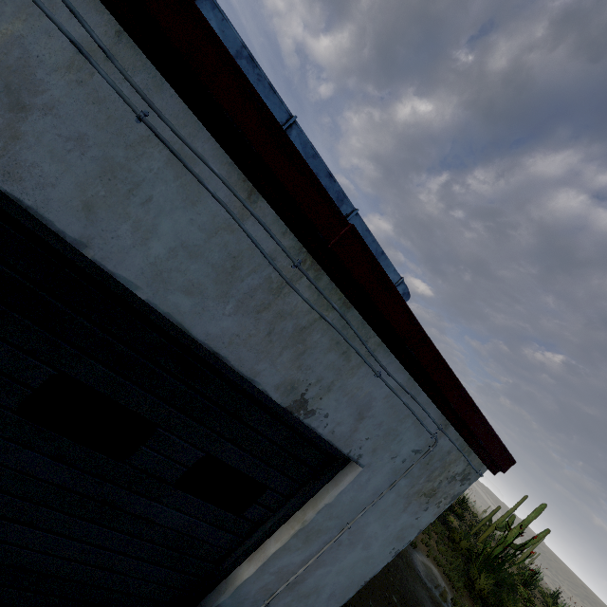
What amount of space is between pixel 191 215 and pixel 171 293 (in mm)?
408

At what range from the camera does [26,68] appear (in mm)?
1128

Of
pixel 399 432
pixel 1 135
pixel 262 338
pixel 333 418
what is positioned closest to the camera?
pixel 1 135

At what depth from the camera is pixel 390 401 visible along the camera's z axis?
2.34 m

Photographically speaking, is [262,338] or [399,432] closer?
[262,338]

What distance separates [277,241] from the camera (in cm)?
162

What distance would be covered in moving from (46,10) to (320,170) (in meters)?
2.03

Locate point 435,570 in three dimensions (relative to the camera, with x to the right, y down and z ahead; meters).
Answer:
(6.97, 14.06, 15.98)

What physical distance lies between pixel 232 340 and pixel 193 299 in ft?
1.08

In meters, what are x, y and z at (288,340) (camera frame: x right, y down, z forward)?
(-0.09, 0.23, 1.88)

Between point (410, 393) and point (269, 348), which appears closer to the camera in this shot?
point (269, 348)

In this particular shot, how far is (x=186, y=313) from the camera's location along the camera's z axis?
1.62m

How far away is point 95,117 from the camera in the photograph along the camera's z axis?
1235mm

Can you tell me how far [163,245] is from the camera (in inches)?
58.1

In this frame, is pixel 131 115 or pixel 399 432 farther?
pixel 399 432

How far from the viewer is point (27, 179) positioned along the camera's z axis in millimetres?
1234

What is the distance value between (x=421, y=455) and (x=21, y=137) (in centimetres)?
331

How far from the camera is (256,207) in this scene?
155 centimetres

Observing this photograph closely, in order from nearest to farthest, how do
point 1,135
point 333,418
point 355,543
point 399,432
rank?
1. point 1,135
2. point 333,418
3. point 399,432
4. point 355,543

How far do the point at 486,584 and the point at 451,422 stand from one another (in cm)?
2494

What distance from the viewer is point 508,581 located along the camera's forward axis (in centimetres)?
2955

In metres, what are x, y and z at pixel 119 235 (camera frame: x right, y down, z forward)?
(-0.85, -0.31, 1.40)

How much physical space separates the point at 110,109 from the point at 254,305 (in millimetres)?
1072
